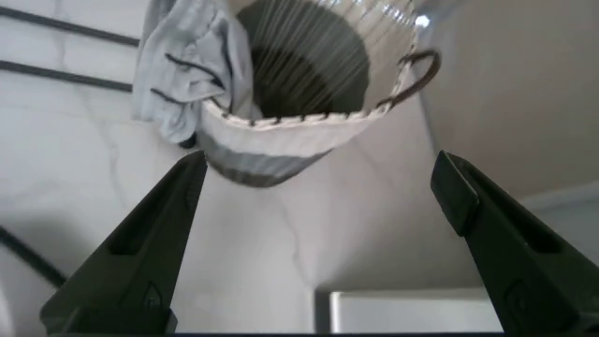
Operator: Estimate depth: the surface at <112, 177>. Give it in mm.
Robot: 690 mm
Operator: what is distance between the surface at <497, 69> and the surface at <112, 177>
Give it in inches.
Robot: 46.6 in
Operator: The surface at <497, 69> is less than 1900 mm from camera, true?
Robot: yes
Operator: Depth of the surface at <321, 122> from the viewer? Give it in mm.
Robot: 412 mm
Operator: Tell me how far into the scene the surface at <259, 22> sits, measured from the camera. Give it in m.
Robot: 0.669 m
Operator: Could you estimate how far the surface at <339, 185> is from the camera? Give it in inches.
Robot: 36.7 in
